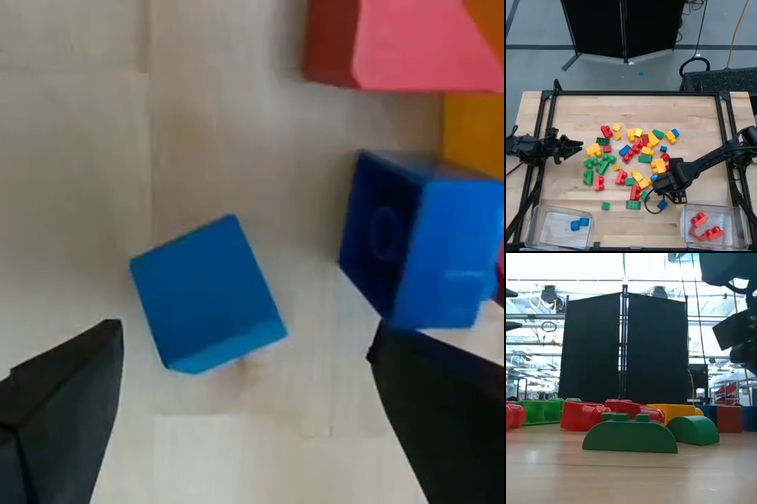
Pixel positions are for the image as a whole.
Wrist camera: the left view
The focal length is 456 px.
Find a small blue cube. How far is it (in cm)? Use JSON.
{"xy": [206, 293], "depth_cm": 11.1}
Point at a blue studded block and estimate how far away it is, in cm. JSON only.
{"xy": [430, 245], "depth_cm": 9.1}
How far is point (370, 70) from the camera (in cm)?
8.1
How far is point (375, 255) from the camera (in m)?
0.104
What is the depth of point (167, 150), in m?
0.116
